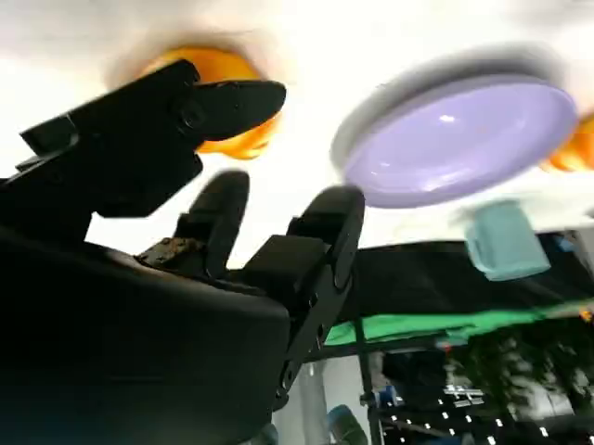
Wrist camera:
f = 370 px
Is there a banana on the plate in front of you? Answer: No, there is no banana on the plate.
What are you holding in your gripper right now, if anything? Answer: Nothing, it looks empty
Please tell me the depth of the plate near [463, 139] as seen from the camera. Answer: 33.0 cm
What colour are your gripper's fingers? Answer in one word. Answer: Black
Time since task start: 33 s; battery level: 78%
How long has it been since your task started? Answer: It has been 33 seconds since the task started.
